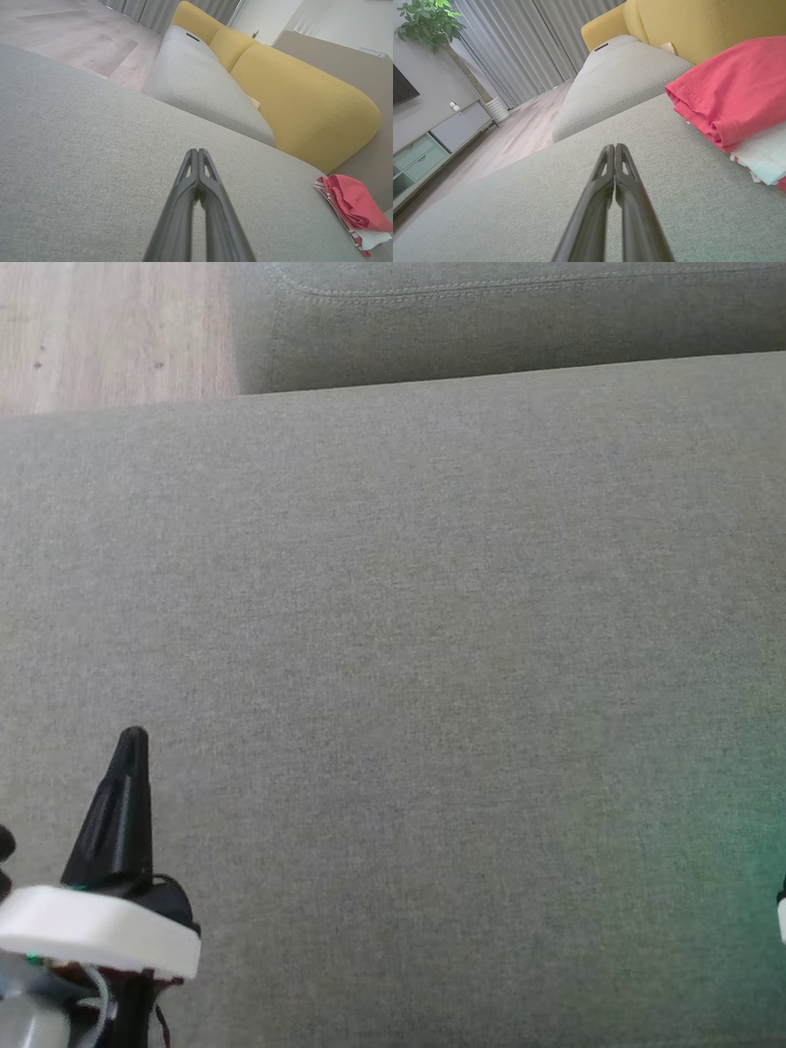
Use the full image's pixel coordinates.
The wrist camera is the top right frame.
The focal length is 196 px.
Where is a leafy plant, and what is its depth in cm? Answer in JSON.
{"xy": [430, 20], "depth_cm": 244.8}
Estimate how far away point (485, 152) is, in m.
2.137
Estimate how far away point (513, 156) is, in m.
1.660
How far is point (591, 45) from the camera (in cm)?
273.4
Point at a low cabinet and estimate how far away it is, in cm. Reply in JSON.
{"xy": [418, 151], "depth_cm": 181.5}
